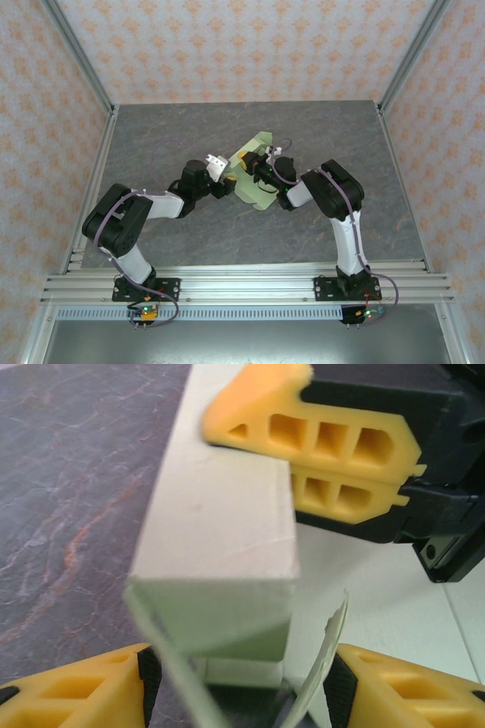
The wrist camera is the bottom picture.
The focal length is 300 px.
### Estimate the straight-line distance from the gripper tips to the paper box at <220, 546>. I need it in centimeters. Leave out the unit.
4

